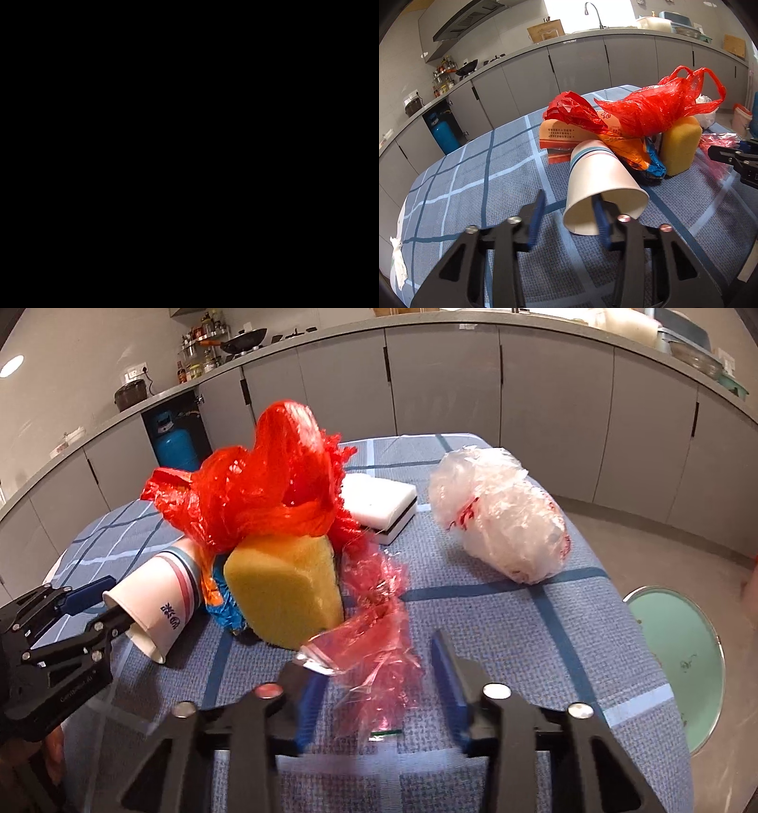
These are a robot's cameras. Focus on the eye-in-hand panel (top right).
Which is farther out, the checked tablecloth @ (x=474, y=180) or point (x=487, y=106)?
The more distant is point (x=487, y=106).
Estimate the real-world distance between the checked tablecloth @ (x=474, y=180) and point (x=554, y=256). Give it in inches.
Close to 8.5 in.
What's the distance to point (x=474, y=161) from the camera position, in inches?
The camera is 11.5 in from point (x=474, y=161).
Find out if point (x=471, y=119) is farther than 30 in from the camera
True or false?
True
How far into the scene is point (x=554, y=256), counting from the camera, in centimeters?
Roughly 11.7 cm.
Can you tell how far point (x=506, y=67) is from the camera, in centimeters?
Depth: 100.6 cm.
